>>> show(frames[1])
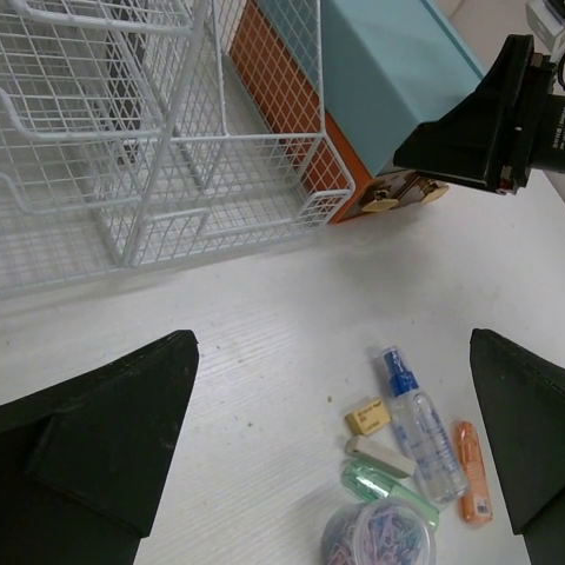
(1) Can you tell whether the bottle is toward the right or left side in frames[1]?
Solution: Right
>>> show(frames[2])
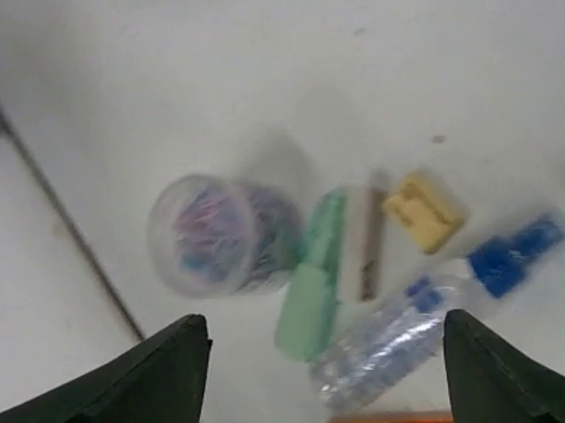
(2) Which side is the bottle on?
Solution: Right
